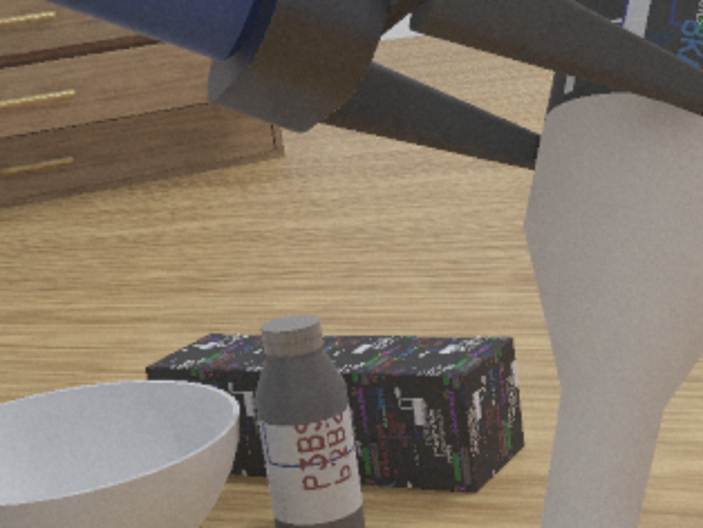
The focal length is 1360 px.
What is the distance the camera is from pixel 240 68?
393 mm

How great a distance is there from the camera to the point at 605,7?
436 millimetres

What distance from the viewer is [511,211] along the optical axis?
150.9cm

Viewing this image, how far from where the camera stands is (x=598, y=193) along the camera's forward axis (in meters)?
0.414

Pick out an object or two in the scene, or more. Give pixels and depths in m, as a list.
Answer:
- bowl [63, 462]: 0.768 m
- bottle [307, 439]: 0.667 m

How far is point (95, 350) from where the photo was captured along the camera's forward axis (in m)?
1.148

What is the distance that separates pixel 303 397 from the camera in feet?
2.176

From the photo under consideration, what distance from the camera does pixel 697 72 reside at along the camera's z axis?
403 millimetres
